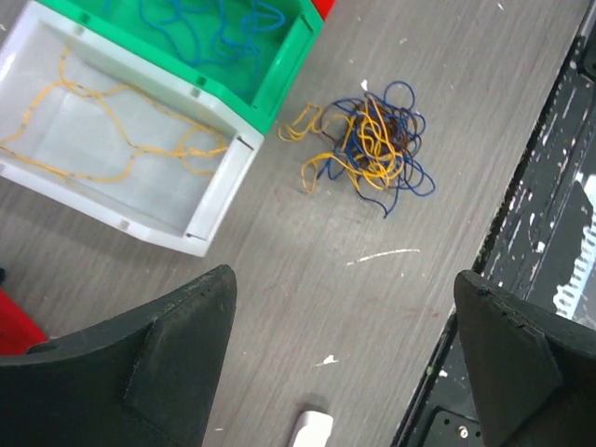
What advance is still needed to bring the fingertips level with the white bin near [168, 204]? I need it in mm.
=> around 170 millimetres
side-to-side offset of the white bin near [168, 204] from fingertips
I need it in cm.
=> 16.5 centimetres to the left
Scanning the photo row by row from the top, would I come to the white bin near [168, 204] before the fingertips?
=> yes
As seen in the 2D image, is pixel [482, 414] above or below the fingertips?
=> below
